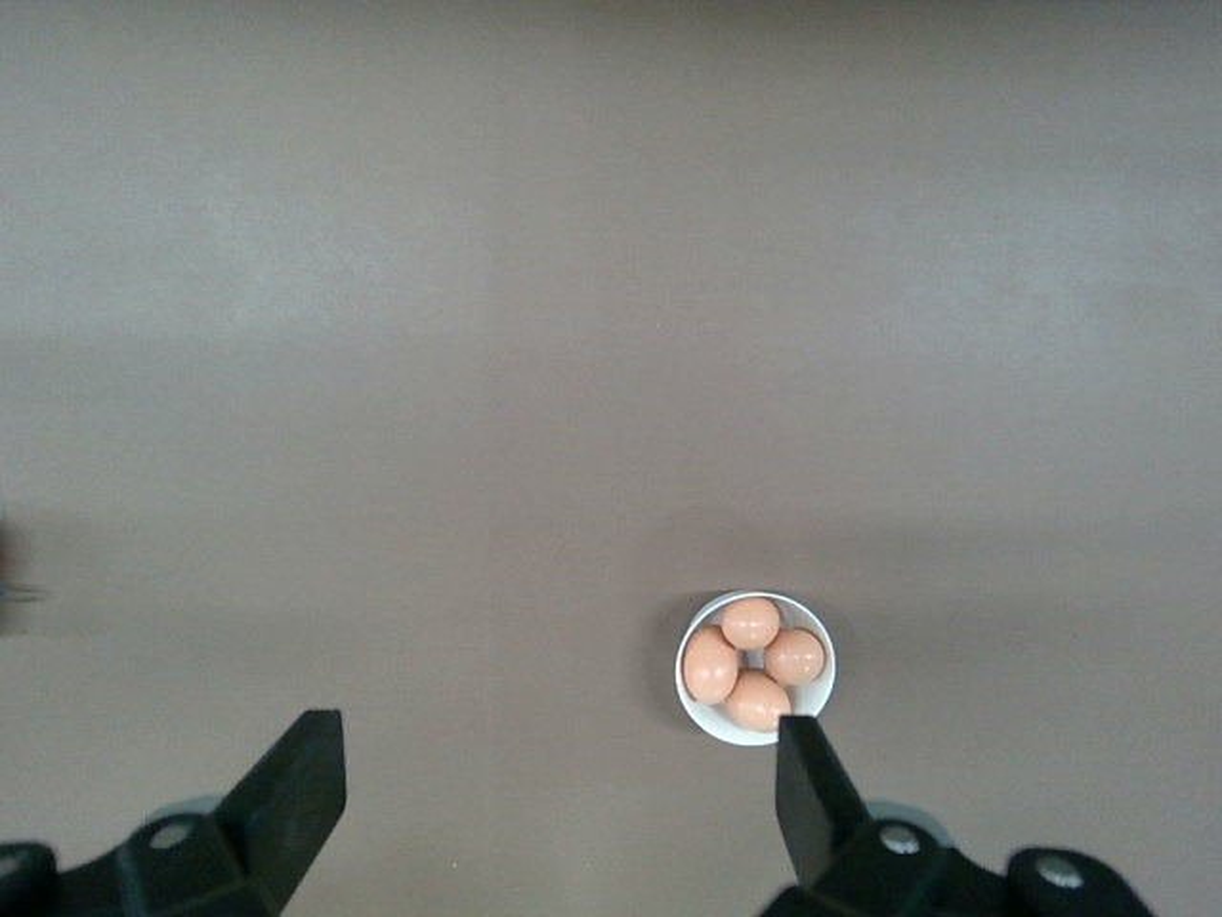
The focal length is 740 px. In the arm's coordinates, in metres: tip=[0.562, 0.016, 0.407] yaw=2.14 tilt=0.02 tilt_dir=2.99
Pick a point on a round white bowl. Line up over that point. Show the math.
Round white bowl: pixel (707, 723)
Where the gripper would land: (589, 486)
Error right in the image ≈ 0.085 m
Error up in the image ≈ -0.175 m
Image right, in the arm's axes = (cos(yaw), sin(yaw)) = (cos(2.14), sin(2.14)) = (-0.539, 0.842)
Image up, in the arm's axes = (-sin(yaw), cos(yaw)) = (-0.842, -0.539)
Move = error right * image right + error up * image up = 0.085 * (-0.539, 0.842) + (-0.175) * (-0.842, -0.539) = (0.102, 0.166) m
Goal = tip + move = (0.562, 0.016) + (0.102, 0.166) = (0.664, 0.182) m
Distance to move = sqrt(0.102^2 + 0.166^2) = 0.195 m
Already lined up (within 0.02 m)? 0.195 >= 0.02, so no
